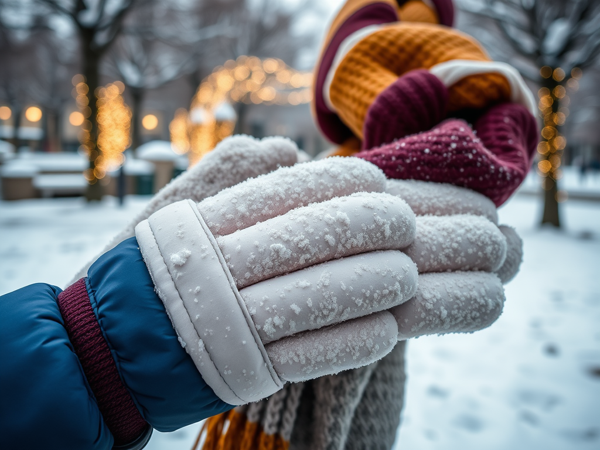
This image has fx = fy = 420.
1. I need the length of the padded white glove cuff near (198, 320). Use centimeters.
Maybe 14.0 cm.
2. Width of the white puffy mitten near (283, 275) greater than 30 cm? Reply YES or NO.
NO.
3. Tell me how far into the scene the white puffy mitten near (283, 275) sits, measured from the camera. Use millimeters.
It's about 300 mm away.
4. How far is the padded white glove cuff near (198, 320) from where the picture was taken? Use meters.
Looks like 0.271 m.
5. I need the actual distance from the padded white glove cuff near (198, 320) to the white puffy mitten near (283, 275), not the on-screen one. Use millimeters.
It's about 66 mm.
